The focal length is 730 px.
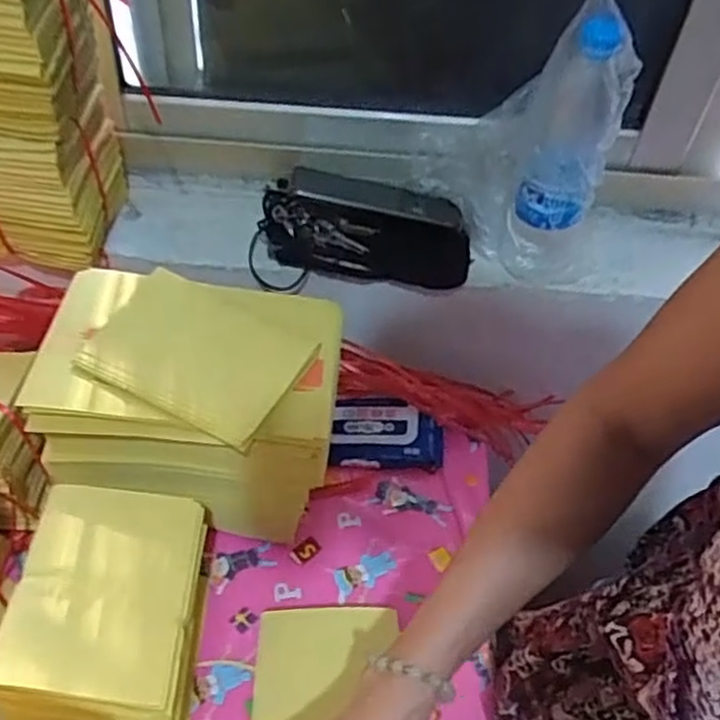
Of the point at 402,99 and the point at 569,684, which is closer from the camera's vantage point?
the point at 569,684

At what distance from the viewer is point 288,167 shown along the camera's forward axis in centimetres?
77.4

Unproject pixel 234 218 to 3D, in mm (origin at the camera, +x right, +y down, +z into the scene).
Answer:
(-130, -142, 766)

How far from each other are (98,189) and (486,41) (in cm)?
69.6

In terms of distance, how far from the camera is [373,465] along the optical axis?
0.725 metres

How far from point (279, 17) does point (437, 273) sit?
1.522 ft

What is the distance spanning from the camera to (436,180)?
751mm

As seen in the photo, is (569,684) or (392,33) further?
(392,33)

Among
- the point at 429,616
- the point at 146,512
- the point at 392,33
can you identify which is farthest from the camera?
the point at 392,33

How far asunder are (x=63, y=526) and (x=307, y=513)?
0.236 meters

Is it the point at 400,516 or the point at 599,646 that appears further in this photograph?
the point at 400,516

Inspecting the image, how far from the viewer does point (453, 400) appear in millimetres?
770

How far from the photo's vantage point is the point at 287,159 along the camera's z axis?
770 mm

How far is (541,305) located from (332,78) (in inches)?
17.36

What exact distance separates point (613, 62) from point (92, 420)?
0.477 meters

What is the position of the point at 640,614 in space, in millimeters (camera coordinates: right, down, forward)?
(131, 120, 337)

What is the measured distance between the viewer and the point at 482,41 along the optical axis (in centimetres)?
116.0

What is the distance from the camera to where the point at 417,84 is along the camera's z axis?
1.217m

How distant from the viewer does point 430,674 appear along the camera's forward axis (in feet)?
1.276

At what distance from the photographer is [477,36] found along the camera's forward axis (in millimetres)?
1144

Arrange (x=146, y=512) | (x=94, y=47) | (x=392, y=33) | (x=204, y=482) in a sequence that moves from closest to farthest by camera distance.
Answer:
1. (x=146, y=512)
2. (x=204, y=482)
3. (x=94, y=47)
4. (x=392, y=33)

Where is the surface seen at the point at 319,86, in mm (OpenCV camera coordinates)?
(-54, -341, 977)

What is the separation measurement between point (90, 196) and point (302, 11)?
470 millimetres
